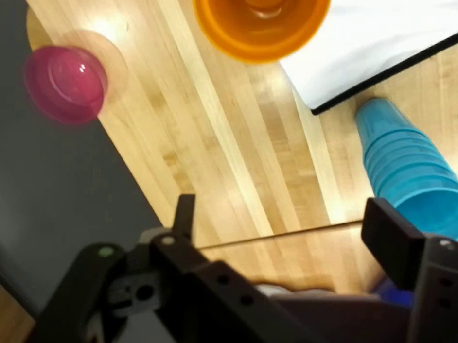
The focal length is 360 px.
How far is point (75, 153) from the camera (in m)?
1.83
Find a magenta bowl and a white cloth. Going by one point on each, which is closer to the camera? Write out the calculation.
Magenta bowl: at (64, 85), depth ≈ 54.3 cm
White cloth: at (354, 49), depth ≈ 46.2 cm
Depths: 46.2 < 54.3
Closer: white cloth
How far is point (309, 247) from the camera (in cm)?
66.7
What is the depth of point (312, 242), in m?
0.66
